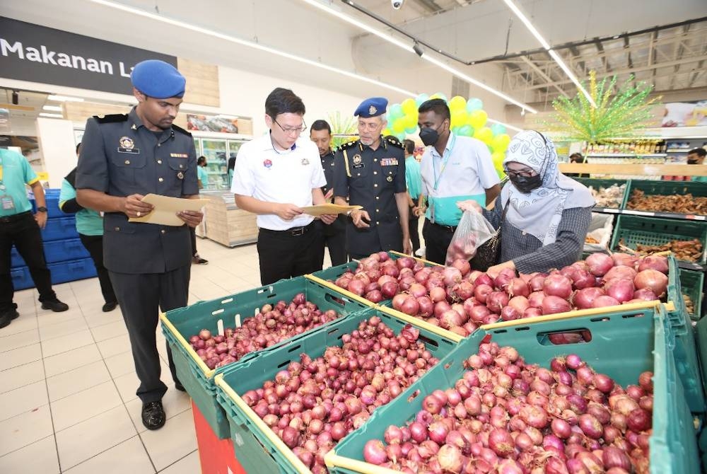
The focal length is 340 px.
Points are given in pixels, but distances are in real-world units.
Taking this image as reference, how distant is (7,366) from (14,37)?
6.06 metres

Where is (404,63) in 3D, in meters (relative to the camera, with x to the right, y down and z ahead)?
(1.69, -5.74, 11.08)

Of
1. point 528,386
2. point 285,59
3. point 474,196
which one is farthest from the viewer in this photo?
point 285,59

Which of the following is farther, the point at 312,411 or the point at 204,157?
the point at 204,157

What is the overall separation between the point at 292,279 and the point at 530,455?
134cm

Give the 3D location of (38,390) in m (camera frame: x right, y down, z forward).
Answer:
(-2.35, 1.15, 2.50)

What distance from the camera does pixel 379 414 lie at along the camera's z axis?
2.74 feet

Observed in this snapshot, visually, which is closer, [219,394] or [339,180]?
[219,394]

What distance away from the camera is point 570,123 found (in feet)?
14.8

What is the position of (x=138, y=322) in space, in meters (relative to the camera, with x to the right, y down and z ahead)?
(-1.24, 0.49, 1.94)

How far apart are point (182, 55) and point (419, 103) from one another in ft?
19.2

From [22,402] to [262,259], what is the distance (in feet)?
6.56

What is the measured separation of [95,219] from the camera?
3.63m

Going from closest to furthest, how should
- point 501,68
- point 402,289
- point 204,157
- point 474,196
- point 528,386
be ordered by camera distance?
1. point 528,386
2. point 402,289
3. point 474,196
4. point 204,157
5. point 501,68

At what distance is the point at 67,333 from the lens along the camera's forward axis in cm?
334

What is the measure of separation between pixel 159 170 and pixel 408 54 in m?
11.1

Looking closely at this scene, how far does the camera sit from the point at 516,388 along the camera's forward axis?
102 centimetres

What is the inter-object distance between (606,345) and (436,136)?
183 centimetres

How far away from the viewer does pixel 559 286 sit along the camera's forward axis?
4.07ft

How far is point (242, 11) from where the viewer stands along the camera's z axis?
8422mm

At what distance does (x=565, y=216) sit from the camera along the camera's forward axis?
1716 millimetres

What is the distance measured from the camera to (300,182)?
230 cm
